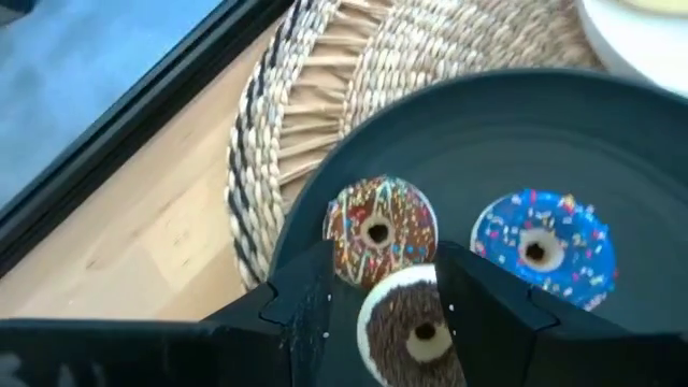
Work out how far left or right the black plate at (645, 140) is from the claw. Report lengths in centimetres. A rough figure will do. 11 centimetres right
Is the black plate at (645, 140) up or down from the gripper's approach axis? up
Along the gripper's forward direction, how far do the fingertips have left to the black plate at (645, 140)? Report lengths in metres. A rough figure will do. 0.04 metres
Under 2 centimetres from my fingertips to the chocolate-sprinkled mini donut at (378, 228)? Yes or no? no
